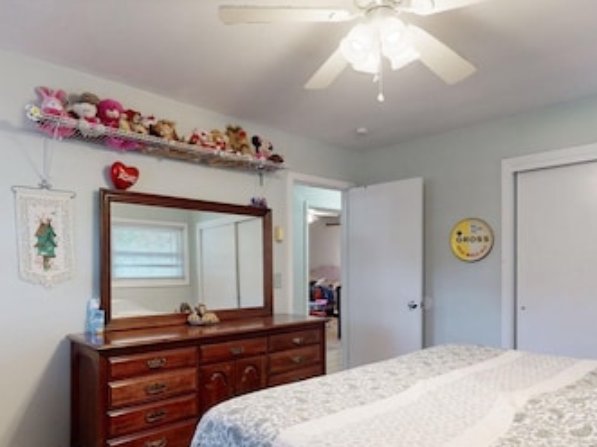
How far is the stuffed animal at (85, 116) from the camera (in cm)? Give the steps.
Endpoints: (84, 91), (84, 136)
True size ≈ 25.1 cm
Size in pixels = 136 − 91 = 45 px
Focal length ≈ 430 px
Depth = focal length × true size ÷ size in pixels = 430 × 25.1 ÷ 45 = 239.8 cm
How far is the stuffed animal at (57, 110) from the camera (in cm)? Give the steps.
Endpoints: (49, 87), (57, 137)
True size ≈ 27.9 cm
Size in pixels = √((57 − 49)² + (137 − 87)²) = 51 px
Depth = focal length × true size ÷ size in pixels = 430 × 27.9 ÷ 51 = 235.2 cm
